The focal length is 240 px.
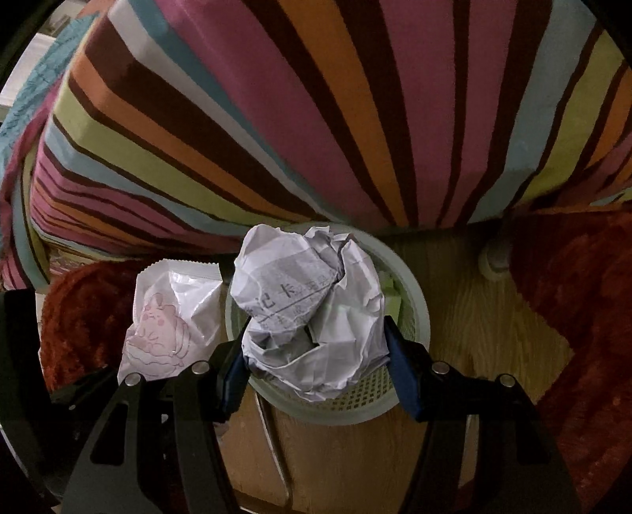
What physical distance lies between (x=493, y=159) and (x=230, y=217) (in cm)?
20.8

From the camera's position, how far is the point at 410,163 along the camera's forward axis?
129mm

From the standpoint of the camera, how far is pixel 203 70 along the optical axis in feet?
0.200

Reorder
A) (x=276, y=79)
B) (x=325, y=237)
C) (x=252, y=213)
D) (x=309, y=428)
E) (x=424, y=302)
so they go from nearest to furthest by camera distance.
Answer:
(x=276, y=79)
(x=325, y=237)
(x=252, y=213)
(x=424, y=302)
(x=309, y=428)

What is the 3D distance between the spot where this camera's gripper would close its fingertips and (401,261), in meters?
0.129

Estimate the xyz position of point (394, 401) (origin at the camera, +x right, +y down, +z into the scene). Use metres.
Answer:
(0.083, 0.160, 0.231)

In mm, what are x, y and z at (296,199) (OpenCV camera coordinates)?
(-18, -44, 174)

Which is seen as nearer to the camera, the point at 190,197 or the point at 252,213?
the point at 190,197

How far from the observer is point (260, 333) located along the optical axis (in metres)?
0.089

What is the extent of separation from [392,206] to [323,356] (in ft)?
0.526

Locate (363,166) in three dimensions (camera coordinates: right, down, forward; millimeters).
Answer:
(25, -54, 134)

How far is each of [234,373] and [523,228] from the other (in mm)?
333

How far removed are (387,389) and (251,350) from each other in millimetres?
228

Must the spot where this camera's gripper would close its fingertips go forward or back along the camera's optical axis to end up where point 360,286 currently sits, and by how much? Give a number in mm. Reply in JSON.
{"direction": "back", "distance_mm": 34}

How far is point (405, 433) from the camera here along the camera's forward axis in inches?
16.73

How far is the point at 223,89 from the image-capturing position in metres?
0.073

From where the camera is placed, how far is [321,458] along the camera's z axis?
0.492 meters

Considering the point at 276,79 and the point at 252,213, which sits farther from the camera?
the point at 252,213

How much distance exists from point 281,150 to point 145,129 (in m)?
0.074

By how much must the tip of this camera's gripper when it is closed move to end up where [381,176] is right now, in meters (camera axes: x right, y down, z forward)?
(0.037, -0.088, 0.015)

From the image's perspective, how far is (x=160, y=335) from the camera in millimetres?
110

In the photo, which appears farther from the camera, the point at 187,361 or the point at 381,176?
the point at 381,176

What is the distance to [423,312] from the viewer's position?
0.219 meters

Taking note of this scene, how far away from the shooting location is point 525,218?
222 mm

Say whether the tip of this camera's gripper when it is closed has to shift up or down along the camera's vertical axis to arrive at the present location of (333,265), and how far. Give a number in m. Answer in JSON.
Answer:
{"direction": "up", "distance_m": 0.034}

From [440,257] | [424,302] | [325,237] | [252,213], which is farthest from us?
[440,257]

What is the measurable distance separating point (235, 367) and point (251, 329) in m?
0.016
